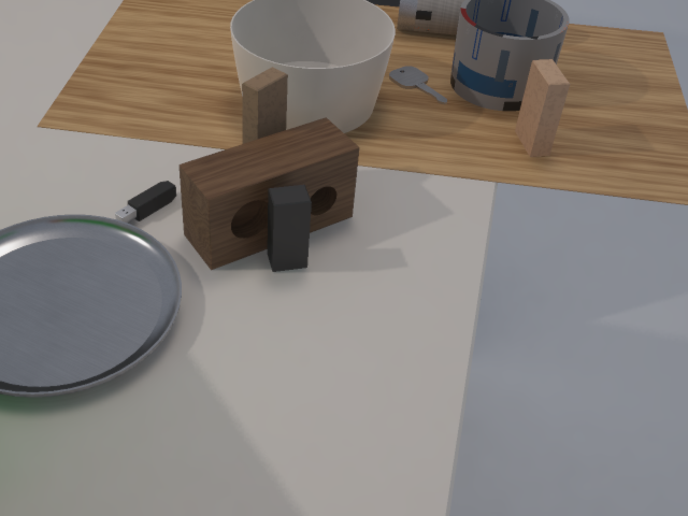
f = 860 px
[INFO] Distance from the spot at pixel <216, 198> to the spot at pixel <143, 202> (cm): 8cm
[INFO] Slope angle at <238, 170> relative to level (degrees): 0°
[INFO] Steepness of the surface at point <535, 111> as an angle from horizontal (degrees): 89°
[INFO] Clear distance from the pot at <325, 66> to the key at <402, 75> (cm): 2cm
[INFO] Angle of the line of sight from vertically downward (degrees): 48°
